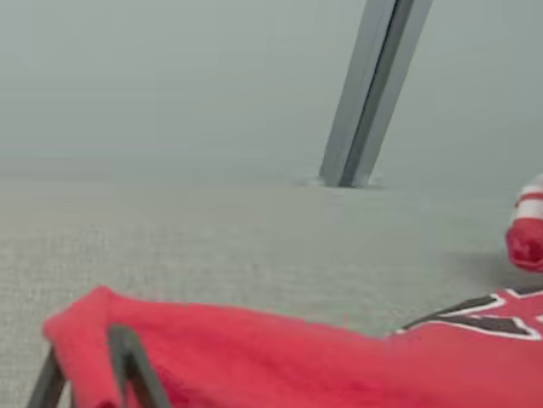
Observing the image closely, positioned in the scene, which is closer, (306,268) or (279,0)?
(306,268)

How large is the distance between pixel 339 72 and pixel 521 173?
270mm

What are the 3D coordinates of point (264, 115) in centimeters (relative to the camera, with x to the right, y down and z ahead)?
(-1.1, -9.1, 66.3)

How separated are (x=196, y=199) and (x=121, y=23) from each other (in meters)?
0.295

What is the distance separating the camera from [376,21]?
655mm

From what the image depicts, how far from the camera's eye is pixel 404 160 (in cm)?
75.1

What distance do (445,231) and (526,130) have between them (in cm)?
45.3

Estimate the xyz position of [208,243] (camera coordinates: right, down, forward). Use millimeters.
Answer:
(-31, 20, 302)

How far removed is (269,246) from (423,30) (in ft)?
1.445

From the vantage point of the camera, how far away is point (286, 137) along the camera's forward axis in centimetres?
68.3

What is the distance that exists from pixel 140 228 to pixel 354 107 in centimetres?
42.9

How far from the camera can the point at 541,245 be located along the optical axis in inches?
11.67

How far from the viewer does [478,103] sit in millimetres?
735

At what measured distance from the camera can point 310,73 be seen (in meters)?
0.656

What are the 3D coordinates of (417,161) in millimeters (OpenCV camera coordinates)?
(159, -44, 755)

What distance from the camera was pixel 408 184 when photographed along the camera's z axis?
76.4 centimetres

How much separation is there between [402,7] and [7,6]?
0.382 metres

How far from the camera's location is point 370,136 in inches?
28.46

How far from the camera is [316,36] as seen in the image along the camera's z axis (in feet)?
2.101
